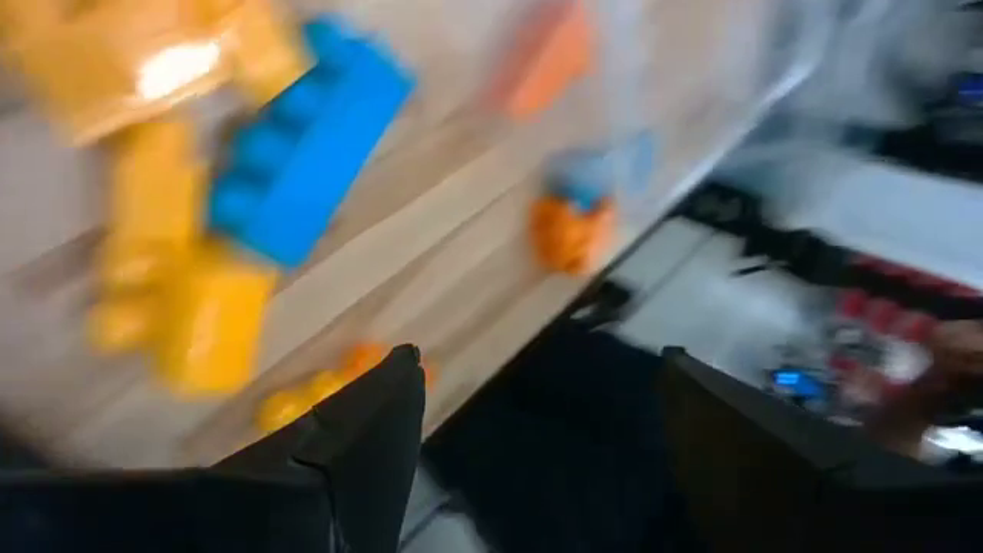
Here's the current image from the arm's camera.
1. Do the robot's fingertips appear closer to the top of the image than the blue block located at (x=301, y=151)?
No.
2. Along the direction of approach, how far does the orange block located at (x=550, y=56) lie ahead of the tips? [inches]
Only counting the approach direction, the orange block located at (x=550, y=56) is forward of the fingertip plane by 11.3 in.
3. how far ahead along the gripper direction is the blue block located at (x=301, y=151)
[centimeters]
Along the tool axis, the blue block located at (x=301, y=151) sits beyond the tool tip by 16.5 cm.
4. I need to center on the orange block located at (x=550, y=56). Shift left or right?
To bring the tool in line with the orange block located at (x=550, y=56), nudge it right.
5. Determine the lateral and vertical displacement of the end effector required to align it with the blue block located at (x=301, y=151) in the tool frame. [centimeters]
Aligning the claw with the blue block located at (x=301, y=151) in the end effector's frame takes 11.0 cm to the left and 3.1 cm up.
